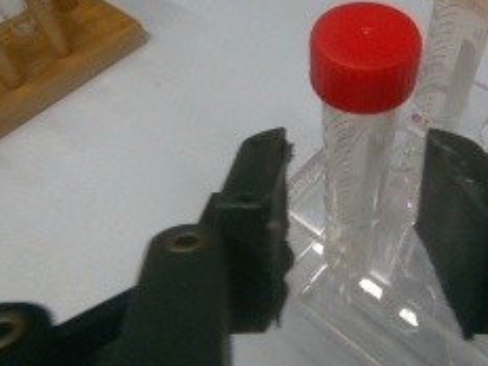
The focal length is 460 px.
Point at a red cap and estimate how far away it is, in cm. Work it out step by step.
Position in the image: (364, 34)
Opposite edges: (366, 3), (366, 113)
Span in pixels = 113 − 3 = 110 px
Actual span ≈ 2.1 cm
Distance = focal length × actual span ÷ span in pixels = 460 × 2.1 ÷ 110 = 8.8 cm
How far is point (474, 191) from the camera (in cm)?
7.7
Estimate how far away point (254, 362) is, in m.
0.166
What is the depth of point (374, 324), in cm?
17.1
